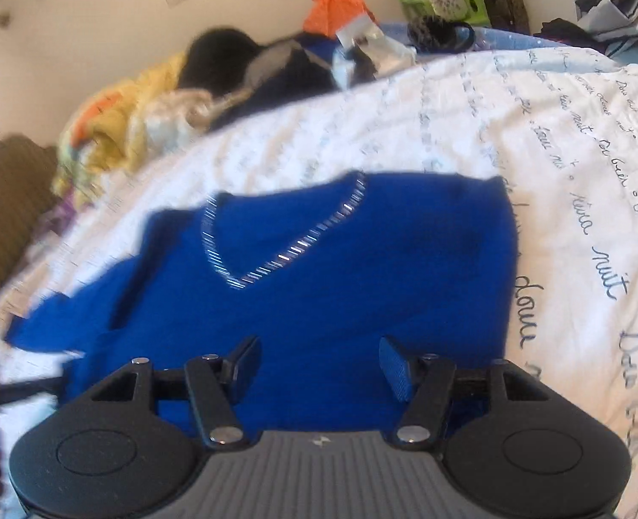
Give a pixel on the blue sweater, and its distance along the optical axis in inches. Not visible? Then just say 'none'.
[325, 288], 8.7 in

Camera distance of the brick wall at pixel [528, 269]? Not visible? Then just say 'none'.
none

What's the depth of the spot at pixel [172, 276] in this frame?
11.9 in.

Find the bed and give the pixel. Not visible? Then just say 'none'.
[559, 160]

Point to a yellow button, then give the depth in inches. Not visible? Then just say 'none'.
none

